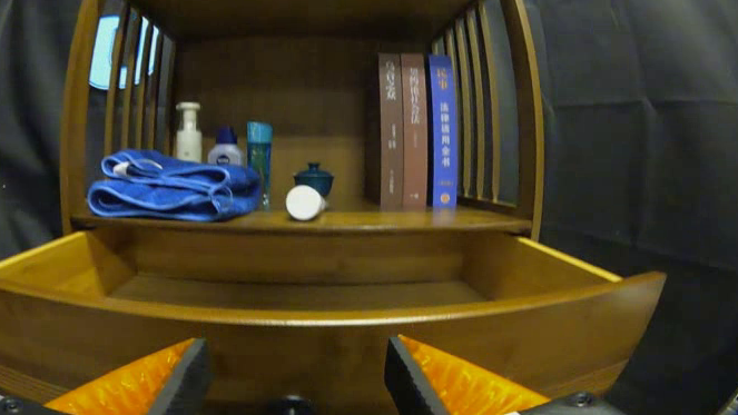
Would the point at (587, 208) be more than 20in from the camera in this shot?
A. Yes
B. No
A
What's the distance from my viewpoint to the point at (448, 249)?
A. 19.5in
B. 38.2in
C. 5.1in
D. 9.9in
A
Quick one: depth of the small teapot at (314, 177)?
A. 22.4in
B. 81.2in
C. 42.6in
A
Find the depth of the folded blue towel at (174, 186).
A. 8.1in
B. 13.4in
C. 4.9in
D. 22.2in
B
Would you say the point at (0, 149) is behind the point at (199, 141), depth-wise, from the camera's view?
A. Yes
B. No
A
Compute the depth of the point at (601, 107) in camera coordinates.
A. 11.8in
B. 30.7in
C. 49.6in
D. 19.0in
B
